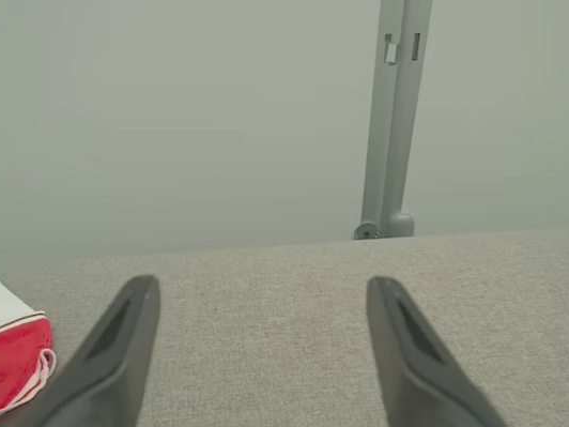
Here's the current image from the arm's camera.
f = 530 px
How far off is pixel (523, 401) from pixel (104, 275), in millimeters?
~313 millimeters

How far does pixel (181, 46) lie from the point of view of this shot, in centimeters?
~65.5 centimeters

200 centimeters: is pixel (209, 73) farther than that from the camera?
no

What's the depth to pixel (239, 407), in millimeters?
~282 millimeters

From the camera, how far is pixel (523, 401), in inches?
~11.4 inches

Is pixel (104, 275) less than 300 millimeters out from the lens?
no

